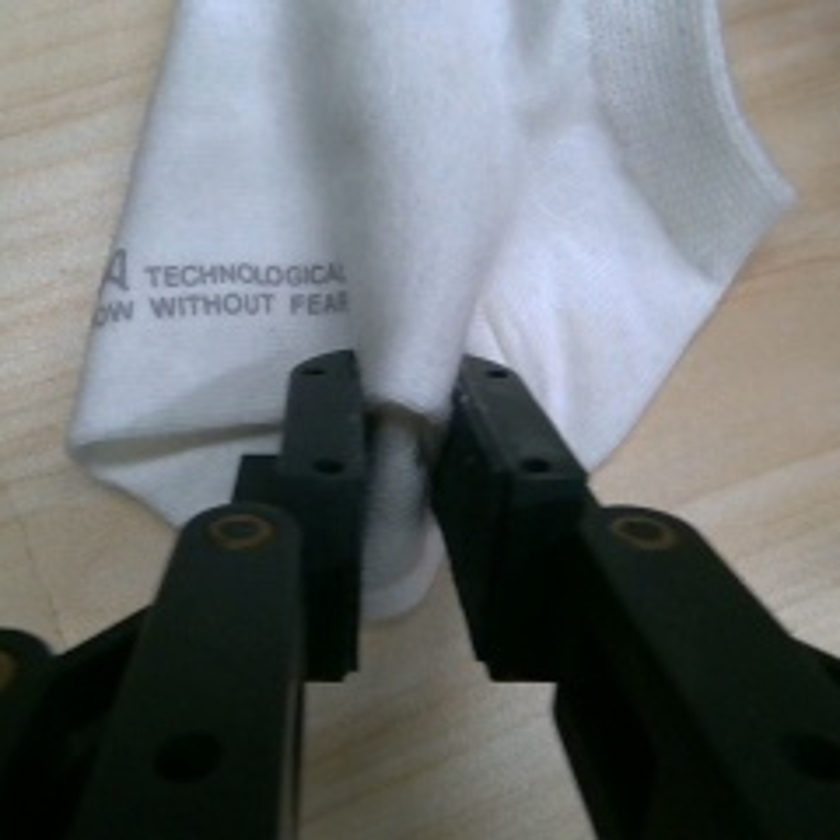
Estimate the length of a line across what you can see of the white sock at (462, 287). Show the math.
Physical span ~ 7.8 cm
Edge pixels: (129, 202), (685, 345)
Apparent span = sqrt((685 - 129)**2 + (345 - 202)**2) = 574 px
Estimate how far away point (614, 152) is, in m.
0.10
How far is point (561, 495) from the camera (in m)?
0.07
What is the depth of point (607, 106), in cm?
10.3
